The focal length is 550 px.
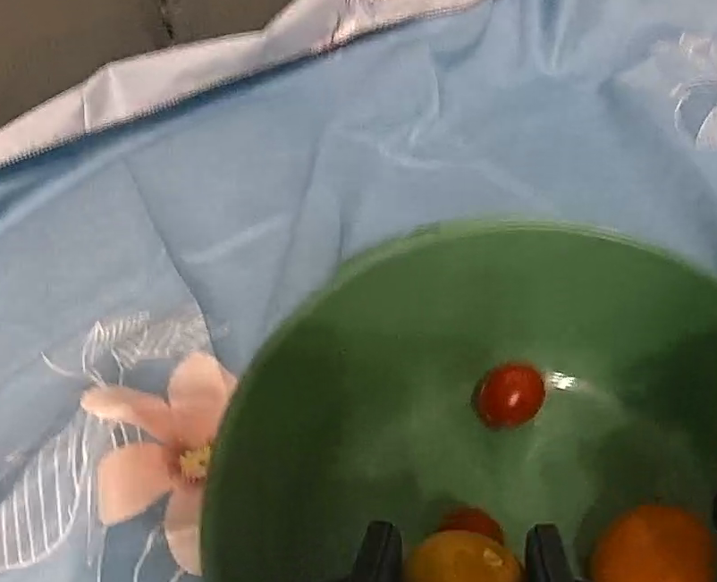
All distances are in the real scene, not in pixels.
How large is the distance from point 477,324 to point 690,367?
8.8 centimetres

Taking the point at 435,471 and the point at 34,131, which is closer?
the point at 435,471

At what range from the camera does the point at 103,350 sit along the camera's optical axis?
26.0 centimetres

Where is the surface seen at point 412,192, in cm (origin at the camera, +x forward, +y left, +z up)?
(33.0, -3.1, 6.0)

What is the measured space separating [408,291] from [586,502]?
108 mm

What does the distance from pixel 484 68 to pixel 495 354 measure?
31.8 centimetres

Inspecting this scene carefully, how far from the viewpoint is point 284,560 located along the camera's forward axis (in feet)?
0.497

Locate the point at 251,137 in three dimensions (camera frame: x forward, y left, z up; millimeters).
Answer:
(383, 80, 112)

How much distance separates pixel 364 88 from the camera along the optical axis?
0.364 metres

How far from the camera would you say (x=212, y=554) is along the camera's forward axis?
11.8cm

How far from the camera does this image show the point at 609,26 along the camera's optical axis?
18.38 inches

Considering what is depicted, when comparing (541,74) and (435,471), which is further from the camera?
(541,74)

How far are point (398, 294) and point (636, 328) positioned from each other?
0.096m

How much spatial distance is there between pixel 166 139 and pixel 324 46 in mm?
147

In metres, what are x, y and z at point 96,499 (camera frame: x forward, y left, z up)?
(0.184, 0.105, -0.073)

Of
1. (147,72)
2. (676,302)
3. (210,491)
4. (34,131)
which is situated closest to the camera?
(210,491)

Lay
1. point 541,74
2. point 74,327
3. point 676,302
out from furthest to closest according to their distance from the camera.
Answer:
point 541,74, point 74,327, point 676,302

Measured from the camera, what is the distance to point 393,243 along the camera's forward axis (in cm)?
18.5

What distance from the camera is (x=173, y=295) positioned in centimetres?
27.2

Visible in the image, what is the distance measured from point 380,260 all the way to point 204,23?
35.7 cm

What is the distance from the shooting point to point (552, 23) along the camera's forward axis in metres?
0.467

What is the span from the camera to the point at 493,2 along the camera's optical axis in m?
0.438

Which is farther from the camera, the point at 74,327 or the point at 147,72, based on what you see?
the point at 147,72
